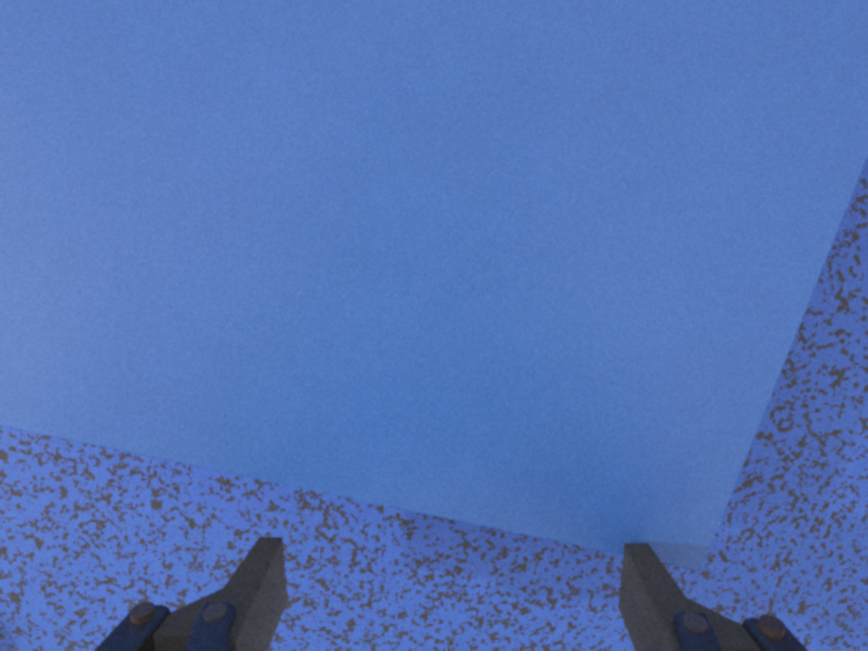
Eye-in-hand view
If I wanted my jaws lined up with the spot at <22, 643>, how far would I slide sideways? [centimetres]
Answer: left: 13.3
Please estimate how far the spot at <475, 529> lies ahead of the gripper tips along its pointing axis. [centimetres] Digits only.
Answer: 2.2
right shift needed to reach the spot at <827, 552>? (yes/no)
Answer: Yes.
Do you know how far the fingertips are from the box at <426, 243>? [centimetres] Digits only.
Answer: 8.5
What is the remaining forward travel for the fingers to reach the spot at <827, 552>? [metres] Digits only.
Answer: 0.027
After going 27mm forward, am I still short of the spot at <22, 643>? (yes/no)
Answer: No.
